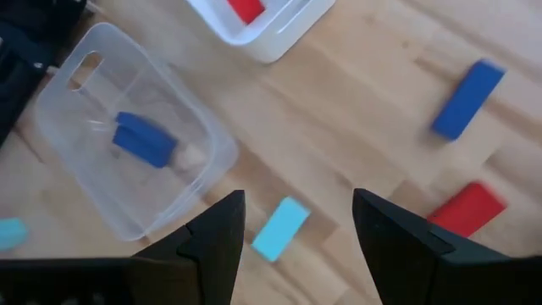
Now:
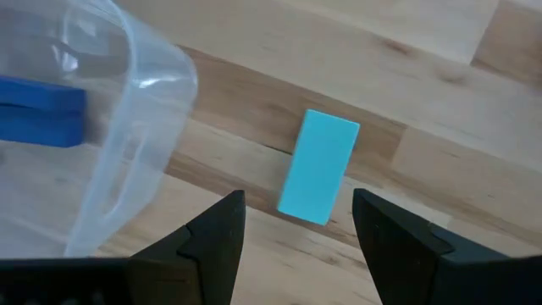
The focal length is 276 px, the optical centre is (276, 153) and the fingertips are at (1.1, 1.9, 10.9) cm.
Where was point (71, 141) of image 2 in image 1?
[159, 163]
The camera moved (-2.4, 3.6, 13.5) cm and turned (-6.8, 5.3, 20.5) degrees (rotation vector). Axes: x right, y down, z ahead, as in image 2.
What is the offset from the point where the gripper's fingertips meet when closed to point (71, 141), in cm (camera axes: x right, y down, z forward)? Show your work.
In image 1: (159, 163)
Lens distortion: small
Without the rotation = (159, 163) rotated by (6.8, -5.3, -20.5) degrees = (135, 177)
Parallax in x = 135 - 71 = 64 px
Pixels from centre = 135 - 276 = -141 px
Depth = (focal length · move right - pixels from centre · move ahead) / parallax = (276 · (-2.4) - (-141) · 13.5) / 64 = (-662.4 - (-1903.5)) / 64 = 1241.1 / 64 = 19.4 cm
Right of the camera ≈ -14.6 cm
Down from the camera ≈ -0.9 cm
Offset = (right, down, depth) - fingertips = (-14.6, -0.9, 19.4) - (1.1, 1.9, 10.9) = (-15.7, -2.8, 8.5) cm
If I closed now, would that point be between the fingertips? no
